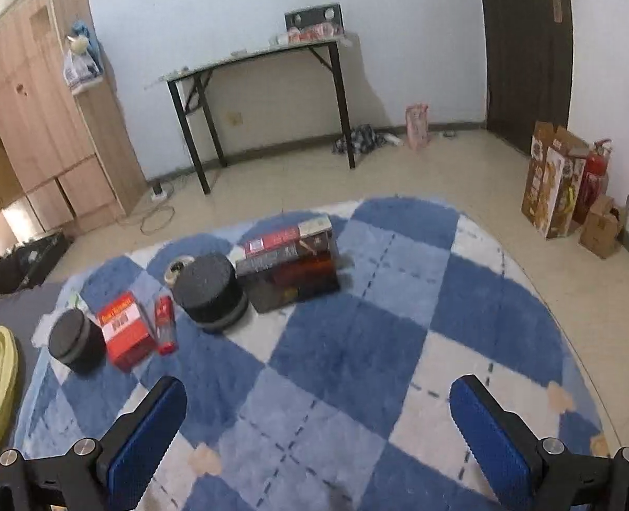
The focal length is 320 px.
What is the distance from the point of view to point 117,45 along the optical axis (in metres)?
1.437

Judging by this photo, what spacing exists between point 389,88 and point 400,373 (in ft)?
6.649

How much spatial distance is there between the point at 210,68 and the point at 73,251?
136.9 cm

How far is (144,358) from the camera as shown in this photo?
311 millimetres

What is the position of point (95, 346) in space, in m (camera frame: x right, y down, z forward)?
(-0.265, 0.103, 0.311)

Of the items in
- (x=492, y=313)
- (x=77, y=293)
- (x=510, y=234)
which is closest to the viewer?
(x=492, y=313)

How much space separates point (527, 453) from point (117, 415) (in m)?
0.358

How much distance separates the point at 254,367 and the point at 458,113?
2258 mm

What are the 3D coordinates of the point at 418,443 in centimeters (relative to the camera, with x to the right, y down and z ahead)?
(7.7, 13.7, 19.9)

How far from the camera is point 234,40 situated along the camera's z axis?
1.575 meters

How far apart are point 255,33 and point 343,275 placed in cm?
186.6

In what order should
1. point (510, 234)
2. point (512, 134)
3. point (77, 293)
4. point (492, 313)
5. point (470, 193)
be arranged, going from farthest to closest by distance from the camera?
point (512, 134), point (470, 193), point (510, 234), point (77, 293), point (492, 313)

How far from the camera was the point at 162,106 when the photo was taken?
1.773 m

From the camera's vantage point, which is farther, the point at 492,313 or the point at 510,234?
the point at 510,234

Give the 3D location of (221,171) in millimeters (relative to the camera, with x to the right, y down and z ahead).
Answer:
(-596, -547, 1980)

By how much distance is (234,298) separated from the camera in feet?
1.020

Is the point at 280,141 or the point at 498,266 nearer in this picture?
the point at 498,266

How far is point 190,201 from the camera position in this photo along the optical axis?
1732mm

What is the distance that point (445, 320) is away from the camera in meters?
0.270

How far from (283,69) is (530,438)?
2.063 metres

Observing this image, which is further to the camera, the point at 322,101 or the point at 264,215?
the point at 322,101

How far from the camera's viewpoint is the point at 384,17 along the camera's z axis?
153.1 centimetres

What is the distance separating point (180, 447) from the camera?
0.231m
